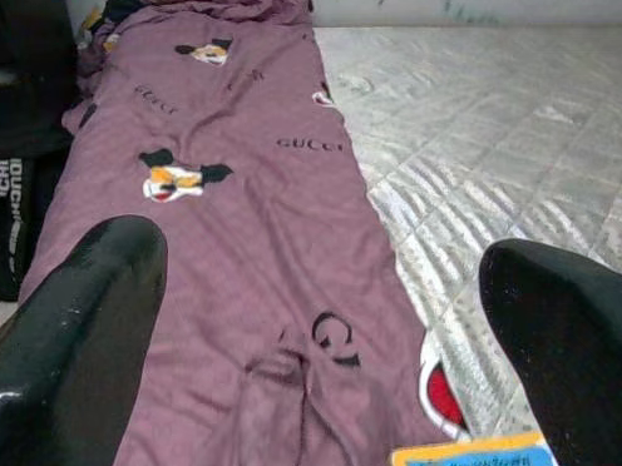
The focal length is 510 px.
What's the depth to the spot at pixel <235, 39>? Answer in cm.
109.2 centimeters
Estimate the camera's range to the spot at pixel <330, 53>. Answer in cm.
115.8 centimeters
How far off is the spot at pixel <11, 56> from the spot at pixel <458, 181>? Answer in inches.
32.4 inches
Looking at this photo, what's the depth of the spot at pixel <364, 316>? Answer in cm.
49.8 centimeters
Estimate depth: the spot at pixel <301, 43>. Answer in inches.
43.3 inches
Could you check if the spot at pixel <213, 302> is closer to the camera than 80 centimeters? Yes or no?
yes
